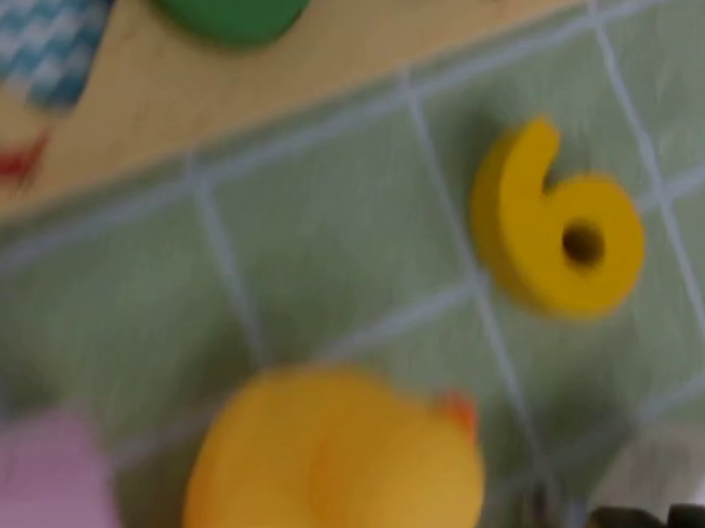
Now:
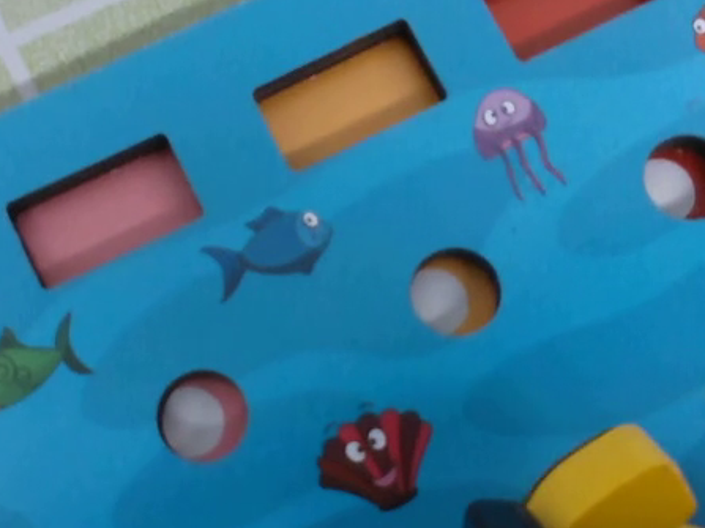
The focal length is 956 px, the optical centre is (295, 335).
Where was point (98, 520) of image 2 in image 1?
out of view
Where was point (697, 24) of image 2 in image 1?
out of view
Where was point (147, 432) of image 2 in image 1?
out of view
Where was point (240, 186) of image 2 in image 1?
out of view
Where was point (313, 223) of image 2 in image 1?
out of view
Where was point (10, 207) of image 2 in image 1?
out of view
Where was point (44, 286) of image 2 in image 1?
out of view
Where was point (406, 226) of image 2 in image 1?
out of view
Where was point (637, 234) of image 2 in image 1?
out of view
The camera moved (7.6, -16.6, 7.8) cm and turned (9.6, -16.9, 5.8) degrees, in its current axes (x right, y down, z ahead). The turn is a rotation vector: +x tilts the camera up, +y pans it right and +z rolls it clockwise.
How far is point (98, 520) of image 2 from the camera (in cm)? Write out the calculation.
Match in image 1: out of view, so can't triangulate
Depth by eye ≈ 12.6 cm
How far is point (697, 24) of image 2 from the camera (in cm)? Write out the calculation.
Match in image 1: out of view, so can't triangulate
Depth by eye ≈ 14.2 cm
